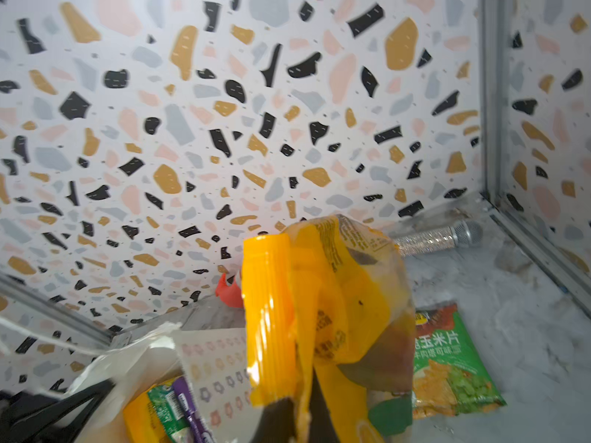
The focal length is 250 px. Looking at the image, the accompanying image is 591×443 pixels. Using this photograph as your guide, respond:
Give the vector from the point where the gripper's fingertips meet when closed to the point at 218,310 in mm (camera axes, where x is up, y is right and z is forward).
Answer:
(-177, -209, 581)

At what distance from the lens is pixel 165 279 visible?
717 millimetres

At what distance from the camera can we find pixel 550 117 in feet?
1.201

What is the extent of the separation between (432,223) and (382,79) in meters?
0.303

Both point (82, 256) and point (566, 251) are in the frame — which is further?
point (82, 256)

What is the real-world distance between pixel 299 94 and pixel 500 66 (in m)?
0.325

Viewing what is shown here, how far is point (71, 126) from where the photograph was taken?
1.503 feet

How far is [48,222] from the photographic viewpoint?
0.578 meters

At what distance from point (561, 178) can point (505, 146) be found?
112 millimetres

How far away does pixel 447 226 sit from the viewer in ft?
1.560

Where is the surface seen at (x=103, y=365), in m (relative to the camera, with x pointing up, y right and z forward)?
(-0.162, -0.230, 0.297)

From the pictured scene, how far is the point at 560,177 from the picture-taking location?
15.33 inches

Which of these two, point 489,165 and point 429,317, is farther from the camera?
point 489,165

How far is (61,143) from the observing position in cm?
47.5

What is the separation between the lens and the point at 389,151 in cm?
50.7

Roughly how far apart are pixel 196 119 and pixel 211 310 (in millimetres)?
470

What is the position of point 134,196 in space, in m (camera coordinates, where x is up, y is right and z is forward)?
(0.053, -0.360, 0.551)

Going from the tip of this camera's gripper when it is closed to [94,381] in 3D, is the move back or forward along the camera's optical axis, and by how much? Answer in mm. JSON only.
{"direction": "forward", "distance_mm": 194}

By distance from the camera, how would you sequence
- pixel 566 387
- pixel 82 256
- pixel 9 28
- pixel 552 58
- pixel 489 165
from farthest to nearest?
1. pixel 82 256
2. pixel 489 165
3. pixel 9 28
4. pixel 552 58
5. pixel 566 387

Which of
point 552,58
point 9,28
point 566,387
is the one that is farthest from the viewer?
point 9,28

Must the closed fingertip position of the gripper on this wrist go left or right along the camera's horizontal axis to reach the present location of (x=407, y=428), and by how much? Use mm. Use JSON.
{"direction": "right", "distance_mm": 56}

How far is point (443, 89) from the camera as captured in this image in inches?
17.38

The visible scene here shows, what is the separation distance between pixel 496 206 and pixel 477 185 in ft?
0.193

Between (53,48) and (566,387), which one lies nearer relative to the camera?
(566,387)

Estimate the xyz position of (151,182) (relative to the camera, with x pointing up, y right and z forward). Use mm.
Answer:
(80, -311, 534)

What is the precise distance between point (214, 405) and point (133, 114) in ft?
1.520

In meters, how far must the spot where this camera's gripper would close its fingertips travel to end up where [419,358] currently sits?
0.355
